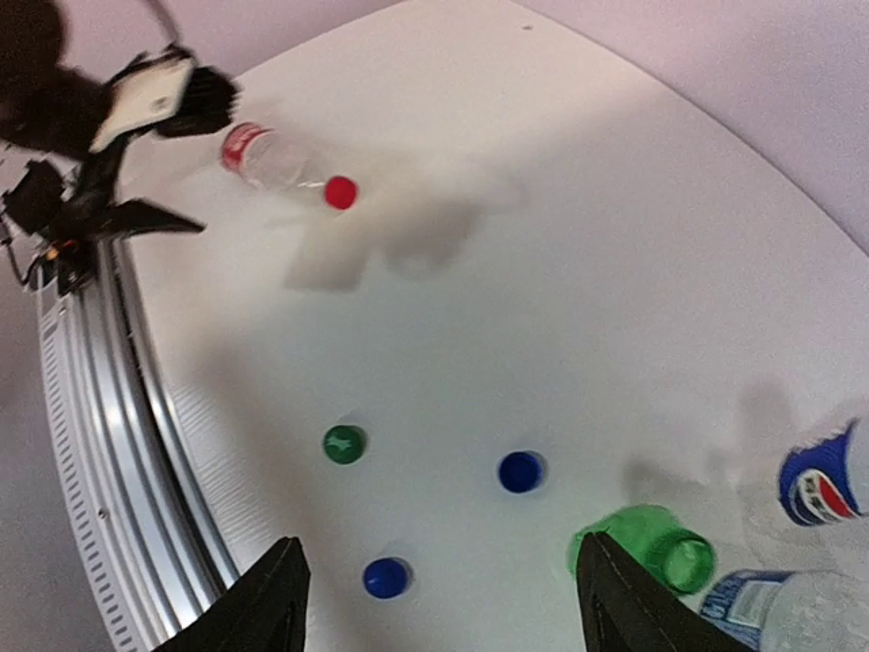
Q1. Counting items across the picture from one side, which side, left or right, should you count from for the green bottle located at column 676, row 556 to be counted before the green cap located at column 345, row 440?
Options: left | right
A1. right

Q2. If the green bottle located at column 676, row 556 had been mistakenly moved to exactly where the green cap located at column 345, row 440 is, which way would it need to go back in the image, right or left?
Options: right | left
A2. right

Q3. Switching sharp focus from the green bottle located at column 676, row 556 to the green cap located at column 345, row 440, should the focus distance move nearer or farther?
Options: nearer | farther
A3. farther

